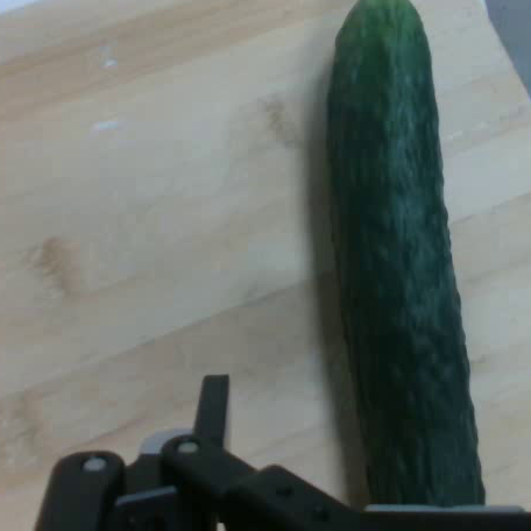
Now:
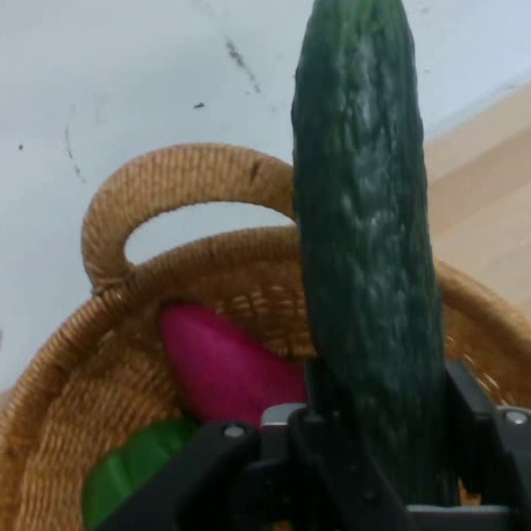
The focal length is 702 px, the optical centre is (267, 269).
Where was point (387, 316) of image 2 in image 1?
moved
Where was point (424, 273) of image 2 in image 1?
moved
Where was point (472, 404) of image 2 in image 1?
on the gripper
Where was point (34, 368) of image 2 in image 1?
out of view
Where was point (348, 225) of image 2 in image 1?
moved
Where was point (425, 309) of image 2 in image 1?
moved
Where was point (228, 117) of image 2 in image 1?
out of view
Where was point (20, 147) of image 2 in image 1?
out of view
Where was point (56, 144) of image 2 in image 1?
out of view
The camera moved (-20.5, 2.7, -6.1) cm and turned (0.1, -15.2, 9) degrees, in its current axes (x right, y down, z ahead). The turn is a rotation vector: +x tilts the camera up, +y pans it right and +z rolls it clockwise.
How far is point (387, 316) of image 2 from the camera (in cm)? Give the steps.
Match in image 1: it moved, so can't triangulate
Estimated depth ~ 15.5 cm
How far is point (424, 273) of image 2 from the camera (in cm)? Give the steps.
Match in image 1: it moved, so can't triangulate
Estimated depth ~ 16.1 cm
